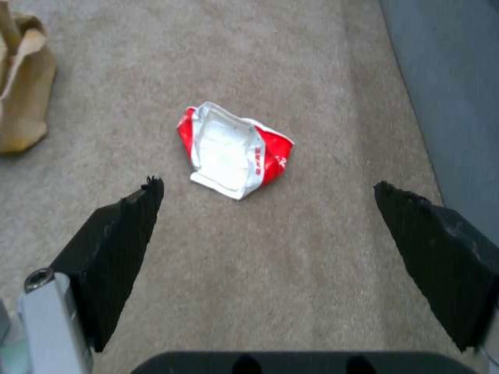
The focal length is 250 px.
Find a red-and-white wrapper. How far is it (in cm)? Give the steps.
Position in the image: (234, 151)
Opposite edges: (178, 130), (279, 175)
Size in pixels = √((279 − 178)² + (175 − 130)²) = 111 px
Physical size ≈ 14.0 cm
Distance = focal length × physical size / size in pixels = 250 × 14.0 / 111 = 31.5 cm
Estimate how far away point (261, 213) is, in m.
0.32
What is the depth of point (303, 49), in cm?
54.4
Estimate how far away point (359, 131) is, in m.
0.43
